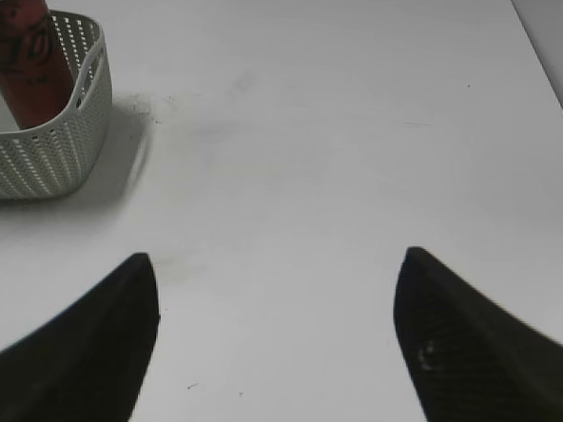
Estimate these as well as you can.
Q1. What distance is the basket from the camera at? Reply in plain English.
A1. 337 mm, roughly.

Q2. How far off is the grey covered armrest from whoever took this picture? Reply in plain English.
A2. This image doesn't seem to have a grey covered armrest in it.

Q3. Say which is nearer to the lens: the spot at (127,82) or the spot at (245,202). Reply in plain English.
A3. The spot at (245,202) sits closer.

